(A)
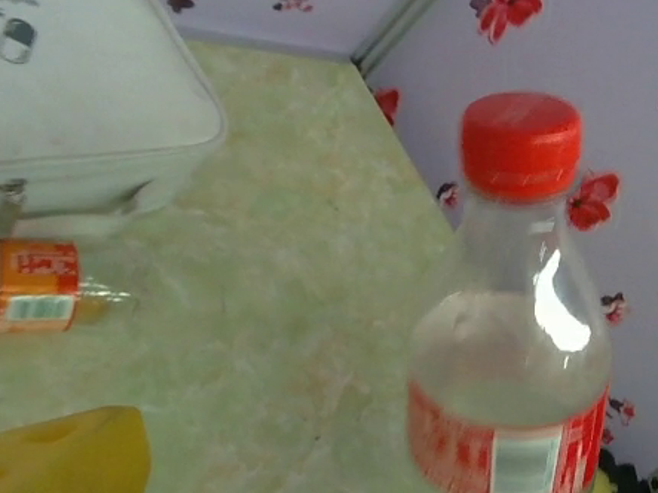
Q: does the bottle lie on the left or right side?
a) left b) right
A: b)
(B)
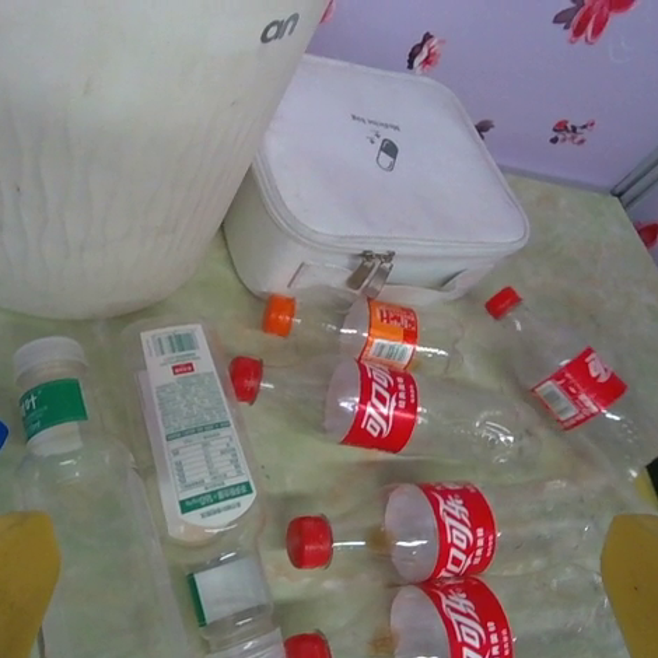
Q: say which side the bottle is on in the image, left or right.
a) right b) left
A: b)
